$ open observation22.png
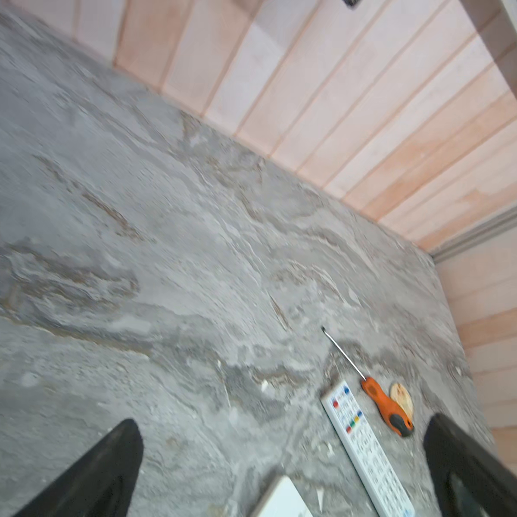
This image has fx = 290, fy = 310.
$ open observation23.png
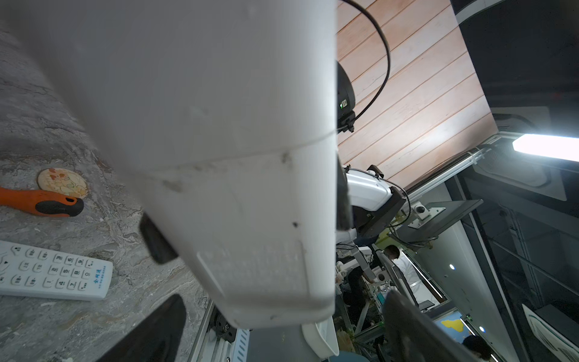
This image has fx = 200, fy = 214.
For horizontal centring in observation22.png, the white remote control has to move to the left.
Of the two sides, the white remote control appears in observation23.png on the left.
